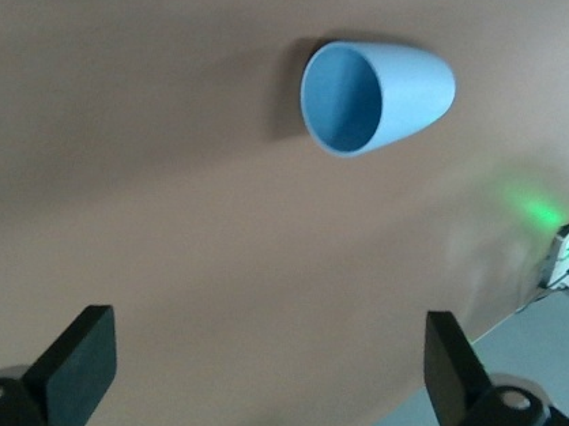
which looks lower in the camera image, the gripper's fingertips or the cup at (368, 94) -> the gripper's fingertips
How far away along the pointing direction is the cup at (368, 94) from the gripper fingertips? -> 9.3in
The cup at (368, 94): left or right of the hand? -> right
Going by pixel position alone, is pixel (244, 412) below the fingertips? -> yes
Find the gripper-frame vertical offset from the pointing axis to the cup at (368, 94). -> up: 3.0in
